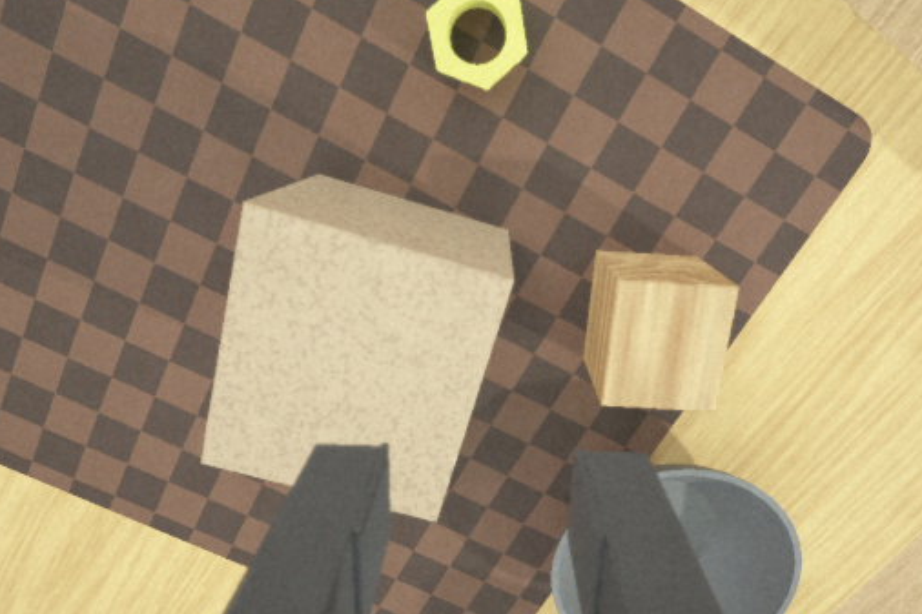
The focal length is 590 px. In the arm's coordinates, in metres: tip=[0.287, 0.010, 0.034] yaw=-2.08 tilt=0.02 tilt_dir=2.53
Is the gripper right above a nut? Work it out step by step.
Nut: pixel (461, 2)
Spot straight below the gripper: (484, 360)
Error right in the picture ≈ -0.012 m
Error up in the picture ≈ 0.106 m
Picture right, in the arm's axes = (cos(yaw), sin(yaw)) = (cos(-2.08), sin(-2.08)) = (-0.487, -0.873)
Picture up, in the arm's axes = (-sin(yaw), cos(yaw)) = (0.873, -0.487)
Move = error right * picture right + error up * picture up = -0.012 * (-0.487, -0.873) + 0.106 * (0.873, -0.487) = (0.098, -0.041) m
Goal = tip + move = (0.287, 0.010) + (0.098, -0.041) = (0.385, -0.031) m
Length of the move = sqrt(0.098^2 + (-0.041)^2) = 0.106 m
Lined up (within 0.02 m)? 0.106 >= 0.02, so no
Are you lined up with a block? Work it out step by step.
Block: pixel (658, 330)
Spot straight below the gripper: (484, 360)
Error right in the picture ≈ 0.060 m
Error up in the picture ≈ -0.001 m
Picture right, in the arm's axes = (cos(yaw), sin(yaw)) = (cos(-2.08), sin(-2.08)) = (-0.487, -0.873)
Picture up, in the arm's axes = (-sin(yaw), cos(yaw)) = (0.873, -0.487)
Move = error right * picture right + error up * picture up = 0.060 * (-0.487, -0.873) + (-0.001) * (0.873, -0.487) = (-0.030, -0.052) m
Goal = tip + move = (0.287, 0.010) + (-0.030, -0.052) = (0.257, -0.042) m
Length of the move = sqrt((-0.030)^2 + (-0.052)^2) = 0.060 m
Lined up (within 0.02 m)? 0.060 >= 0.02, so no
